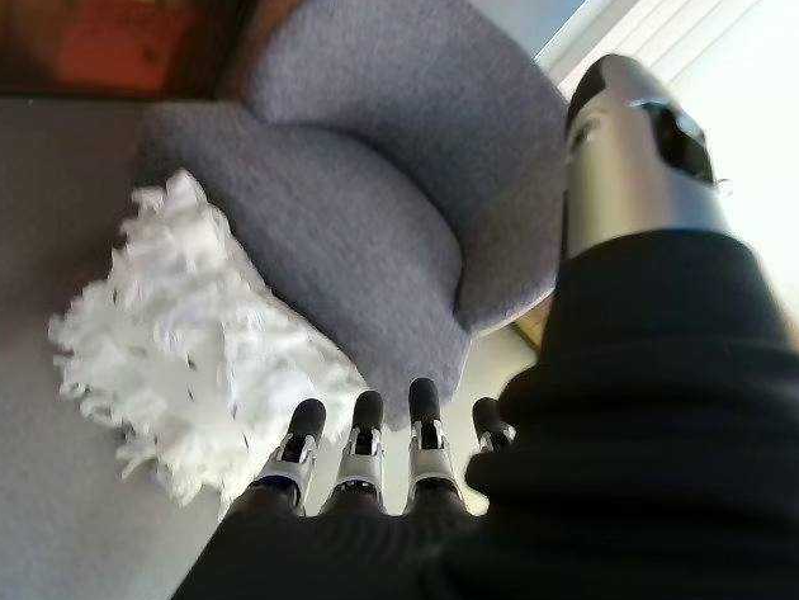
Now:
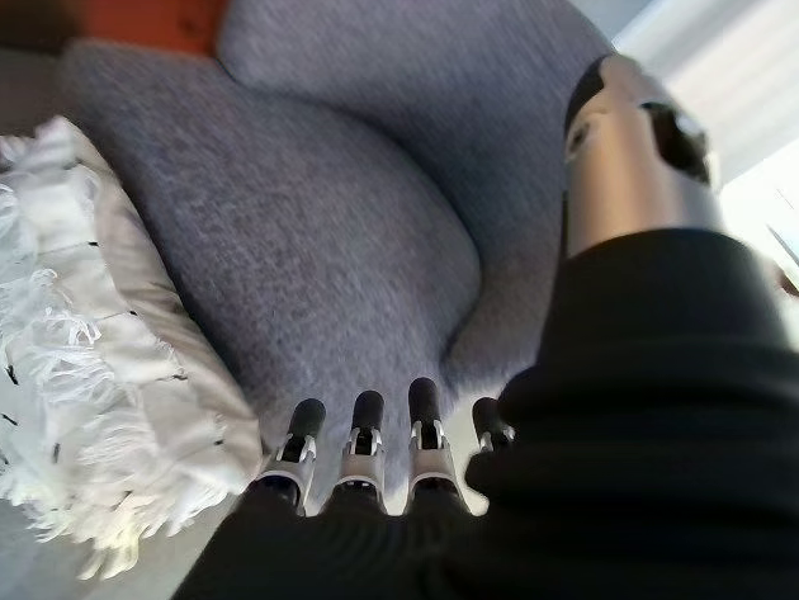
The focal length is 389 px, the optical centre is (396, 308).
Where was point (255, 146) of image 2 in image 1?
[297, 172]
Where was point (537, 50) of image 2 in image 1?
[478, 66]
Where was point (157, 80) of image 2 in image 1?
[221, 130]
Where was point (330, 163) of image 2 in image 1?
[344, 176]
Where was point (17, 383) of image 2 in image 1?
[194, 367]
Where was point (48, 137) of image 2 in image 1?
[178, 188]
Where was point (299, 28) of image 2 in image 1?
[308, 73]
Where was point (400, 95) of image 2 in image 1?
[376, 111]
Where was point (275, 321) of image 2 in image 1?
[354, 298]
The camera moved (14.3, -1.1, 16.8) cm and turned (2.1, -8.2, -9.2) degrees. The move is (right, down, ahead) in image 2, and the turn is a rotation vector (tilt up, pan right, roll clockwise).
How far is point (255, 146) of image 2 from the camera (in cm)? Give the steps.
Match in image 1: (297, 172)
Lens distortion: small
Without the rotation = (297, 172) rotated by (-2.1, 8.2, 9.2) degrees = (376, 181)
Parallax in x = 376 - 255 = 121 px
Pixels from centre = 376 - 396 = -20 px
Depth = (focal length × move right - pixels from centre × move ahead) / parallax = (389 × 14.3 - (-20) × 16.8) / 121 = (5562.7 - (-336)) / 121 = 5898.7 / 121 = 48.7 cm
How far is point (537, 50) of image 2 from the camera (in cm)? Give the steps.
Match in image 1: (478, 66)
Lens distortion: small
Without the rotation = (478, 66) rotated by (-2.1, 8.2, 9.2) degrees = (574, 95)
Parallax in y = 95 - 50 = 45 px
Pixels from centre = 95 - 308 = -213 px
Depth = (focal length × move down - pixels from centre × move ahead) / parallax = (389 × (-1.1) - (-213) × 16.8) / 45 = (-427.9 - (-3578.4)) / 45 = 3150.5 / 45 = 70.0 cm
